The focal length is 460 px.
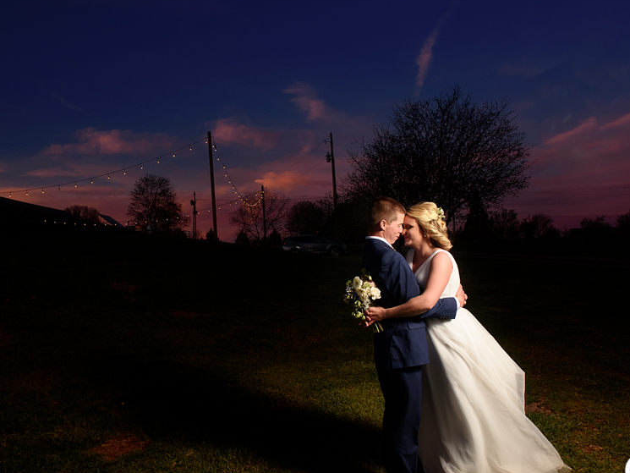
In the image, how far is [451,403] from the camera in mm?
3463

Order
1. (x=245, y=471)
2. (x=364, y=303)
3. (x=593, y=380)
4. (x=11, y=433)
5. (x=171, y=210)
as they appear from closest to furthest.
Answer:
(x=364, y=303) → (x=245, y=471) → (x=11, y=433) → (x=593, y=380) → (x=171, y=210)

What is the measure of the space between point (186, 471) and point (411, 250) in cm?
276

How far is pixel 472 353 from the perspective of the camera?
11.5 feet

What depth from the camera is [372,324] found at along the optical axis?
334cm

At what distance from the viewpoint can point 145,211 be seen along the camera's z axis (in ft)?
214

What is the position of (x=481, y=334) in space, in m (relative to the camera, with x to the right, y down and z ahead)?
(1.26, 0.75, 3.61)

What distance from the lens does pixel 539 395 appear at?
20.3ft

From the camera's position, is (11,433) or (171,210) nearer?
(11,433)

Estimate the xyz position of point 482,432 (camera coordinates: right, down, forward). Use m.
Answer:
(1.25, 1.47, 3.53)

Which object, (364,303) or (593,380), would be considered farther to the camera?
(593,380)

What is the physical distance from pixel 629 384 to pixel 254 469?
18.0 feet

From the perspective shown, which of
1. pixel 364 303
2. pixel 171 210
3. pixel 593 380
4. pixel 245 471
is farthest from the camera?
pixel 171 210

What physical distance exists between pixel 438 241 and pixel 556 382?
4562mm

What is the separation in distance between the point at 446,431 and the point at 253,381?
370 cm

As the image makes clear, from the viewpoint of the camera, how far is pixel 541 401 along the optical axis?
598 cm

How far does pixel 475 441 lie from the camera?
3.47 meters

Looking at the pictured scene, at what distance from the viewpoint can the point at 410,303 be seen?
318 cm

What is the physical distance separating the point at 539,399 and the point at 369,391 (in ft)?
7.00

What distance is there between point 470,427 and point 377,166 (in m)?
25.8

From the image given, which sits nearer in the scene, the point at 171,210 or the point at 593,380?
the point at 593,380

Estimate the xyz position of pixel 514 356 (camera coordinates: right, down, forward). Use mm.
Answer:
(3361, 2043, 8068)

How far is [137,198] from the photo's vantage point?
65.6 metres
